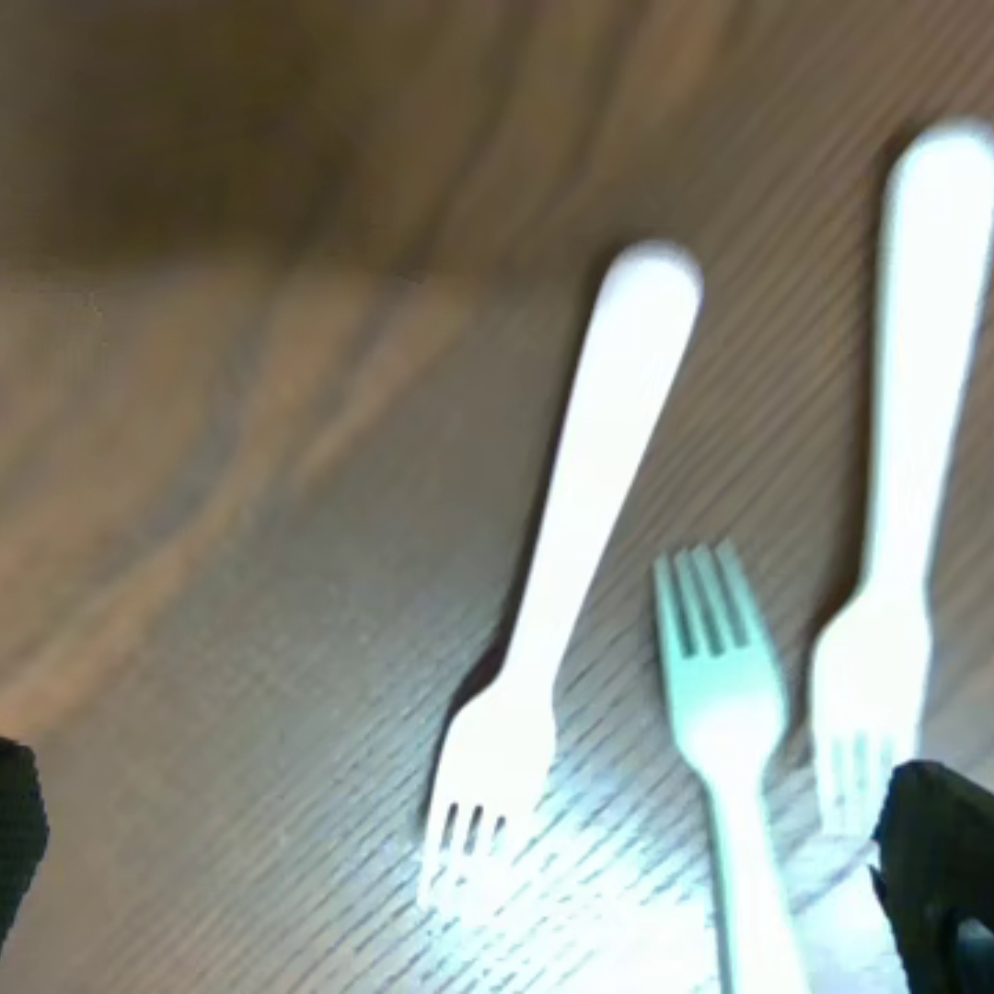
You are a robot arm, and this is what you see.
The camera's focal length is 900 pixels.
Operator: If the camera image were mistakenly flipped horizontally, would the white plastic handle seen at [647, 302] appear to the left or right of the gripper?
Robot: left
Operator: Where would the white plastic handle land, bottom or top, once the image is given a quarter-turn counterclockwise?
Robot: top
